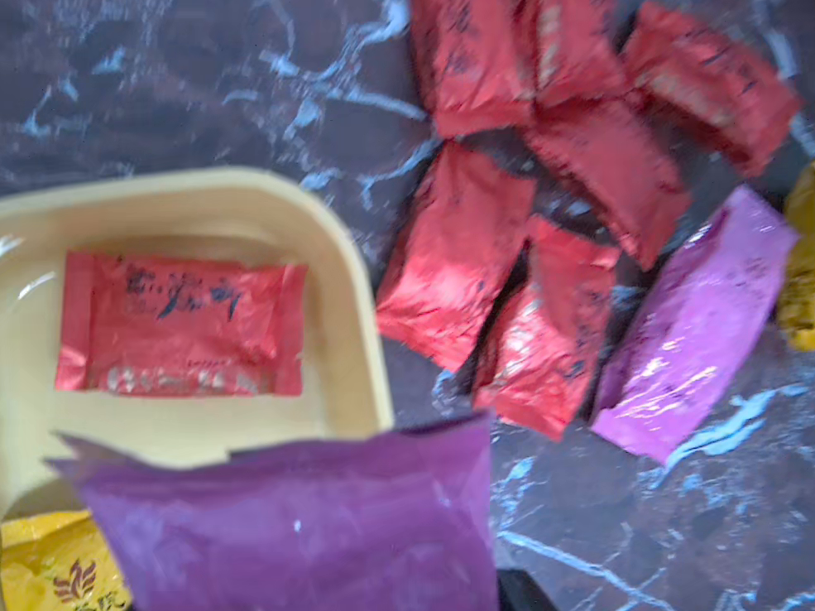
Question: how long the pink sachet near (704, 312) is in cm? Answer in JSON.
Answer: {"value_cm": 14.3}

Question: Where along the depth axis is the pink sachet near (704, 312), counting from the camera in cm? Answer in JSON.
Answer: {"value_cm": 28.7}

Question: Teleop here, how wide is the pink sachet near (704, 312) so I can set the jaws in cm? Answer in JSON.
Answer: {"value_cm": 5.9}

